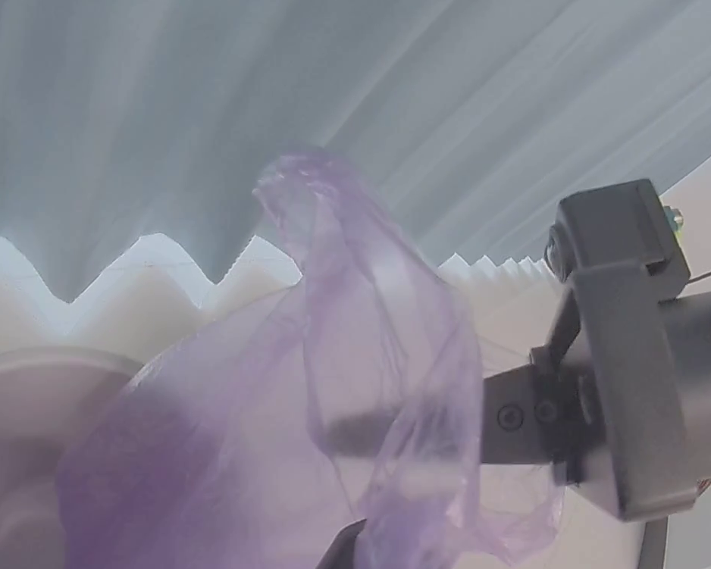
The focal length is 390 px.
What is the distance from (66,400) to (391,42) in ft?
1.400

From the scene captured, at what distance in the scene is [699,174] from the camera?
1429 millimetres

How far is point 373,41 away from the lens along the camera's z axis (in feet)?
1.230

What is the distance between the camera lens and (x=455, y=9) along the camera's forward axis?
1.084 ft

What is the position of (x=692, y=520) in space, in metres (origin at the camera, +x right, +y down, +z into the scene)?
(1.106, 0.752, 0.880)

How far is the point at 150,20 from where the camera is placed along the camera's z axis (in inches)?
10.50

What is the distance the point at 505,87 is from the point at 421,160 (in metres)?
0.155

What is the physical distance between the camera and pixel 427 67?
1.192ft

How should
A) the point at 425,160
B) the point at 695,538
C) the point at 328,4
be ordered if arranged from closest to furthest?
the point at 328,4 < the point at 425,160 < the point at 695,538

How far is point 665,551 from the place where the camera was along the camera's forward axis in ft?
2.749

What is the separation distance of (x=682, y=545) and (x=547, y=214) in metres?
1.116

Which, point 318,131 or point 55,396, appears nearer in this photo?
point 55,396

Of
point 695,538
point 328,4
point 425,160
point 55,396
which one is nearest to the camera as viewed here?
point 55,396

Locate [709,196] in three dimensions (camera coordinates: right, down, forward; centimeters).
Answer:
(164.2, -45.3, 142.2)

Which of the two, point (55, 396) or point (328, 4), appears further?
point (328, 4)

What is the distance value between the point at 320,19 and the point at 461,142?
0.861 ft

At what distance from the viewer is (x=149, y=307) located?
55.4 cm

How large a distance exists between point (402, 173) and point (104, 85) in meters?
0.402

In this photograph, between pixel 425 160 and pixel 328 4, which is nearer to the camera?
pixel 328 4

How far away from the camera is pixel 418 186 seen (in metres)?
0.589

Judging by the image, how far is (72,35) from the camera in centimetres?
27.3

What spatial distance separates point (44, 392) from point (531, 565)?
877mm

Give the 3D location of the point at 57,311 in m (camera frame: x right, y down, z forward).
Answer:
(-0.413, 0.029, 0.470)
